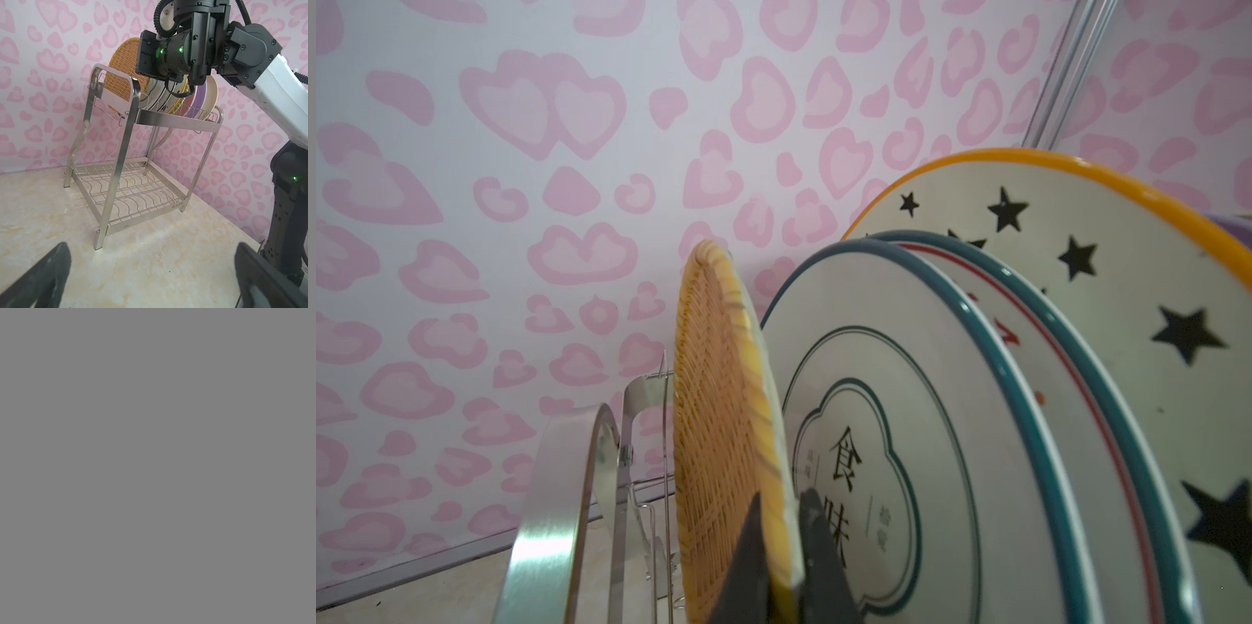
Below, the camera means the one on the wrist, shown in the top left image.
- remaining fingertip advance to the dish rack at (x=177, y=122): 36 centimetres
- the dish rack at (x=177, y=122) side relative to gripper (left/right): right
